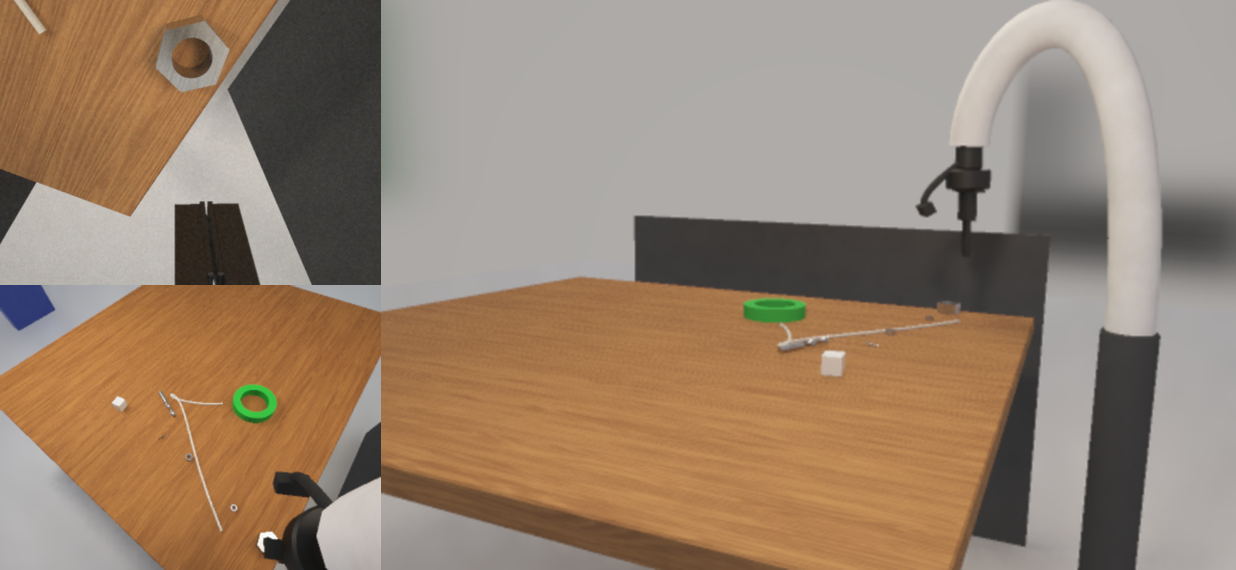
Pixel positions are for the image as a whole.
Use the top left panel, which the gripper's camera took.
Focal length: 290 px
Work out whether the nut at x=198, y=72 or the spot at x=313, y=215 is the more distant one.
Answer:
spot at x=313, y=215
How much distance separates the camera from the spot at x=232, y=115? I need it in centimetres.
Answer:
90.2
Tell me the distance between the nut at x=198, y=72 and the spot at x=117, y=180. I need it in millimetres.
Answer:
118
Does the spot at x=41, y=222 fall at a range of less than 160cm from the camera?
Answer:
Yep
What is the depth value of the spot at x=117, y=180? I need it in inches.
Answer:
9.6
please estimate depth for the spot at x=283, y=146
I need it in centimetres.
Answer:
51.6
